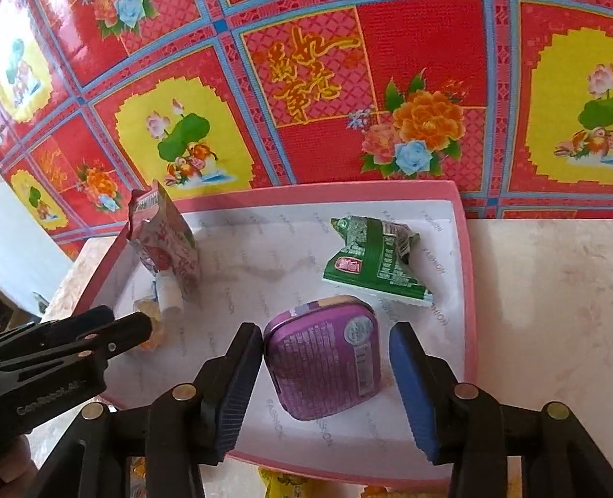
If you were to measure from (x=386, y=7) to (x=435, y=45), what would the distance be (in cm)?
3.2

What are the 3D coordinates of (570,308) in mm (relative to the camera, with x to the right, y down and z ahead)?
(149, 35, 136)

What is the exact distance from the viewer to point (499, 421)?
0.058 meters

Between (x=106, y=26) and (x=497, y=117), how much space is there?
0.255 m

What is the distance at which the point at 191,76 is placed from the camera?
174mm

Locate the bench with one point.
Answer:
[590, 341]

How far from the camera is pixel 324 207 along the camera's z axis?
230mm

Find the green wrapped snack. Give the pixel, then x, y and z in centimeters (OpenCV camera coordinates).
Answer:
(374, 257), at (3.4, 0.4, 15.7)

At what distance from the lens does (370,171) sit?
205mm

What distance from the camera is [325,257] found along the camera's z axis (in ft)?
0.707

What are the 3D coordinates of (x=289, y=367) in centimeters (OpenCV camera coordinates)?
(-0.7, 4.5, 11.9)

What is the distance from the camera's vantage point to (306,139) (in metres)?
0.197

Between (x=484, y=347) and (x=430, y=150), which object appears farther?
(x=430, y=150)

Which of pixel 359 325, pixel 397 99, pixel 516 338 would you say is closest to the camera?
pixel 359 325

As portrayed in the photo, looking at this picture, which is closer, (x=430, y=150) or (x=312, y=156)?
(x=430, y=150)

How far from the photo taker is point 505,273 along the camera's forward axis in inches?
6.61

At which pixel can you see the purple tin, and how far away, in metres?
(325, 359), 0.119 metres

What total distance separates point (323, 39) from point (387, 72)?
0.039 meters

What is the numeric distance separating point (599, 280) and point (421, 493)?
16.1 centimetres

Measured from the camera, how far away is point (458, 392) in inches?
2.83
